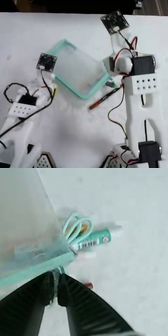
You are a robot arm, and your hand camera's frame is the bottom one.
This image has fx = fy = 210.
Straight-line distance, the white table at (154, 201) to the green-and-white marker at (95, 239): 0.12 m.
The camera depth at the point at (21, 235) is 0.29 m.
The straight-line distance between the point at (46, 245) and the point at (21, 235) is 0.04 m.
The distance from the camera to the point at (46, 245) is 0.29 m.
The distance from the camera to the green-and-white marker at (95, 239) is 0.31 m.
